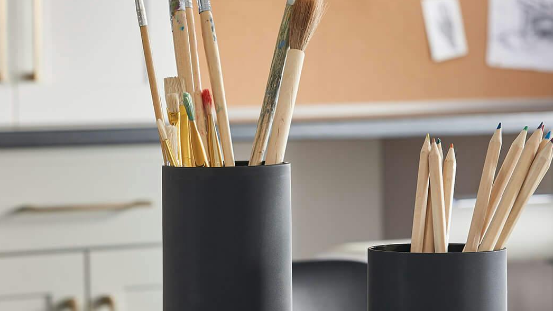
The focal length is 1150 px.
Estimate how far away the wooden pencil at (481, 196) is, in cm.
67.2
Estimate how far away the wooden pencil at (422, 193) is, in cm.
66.9
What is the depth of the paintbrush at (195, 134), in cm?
70.0
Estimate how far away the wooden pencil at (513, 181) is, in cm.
66.6
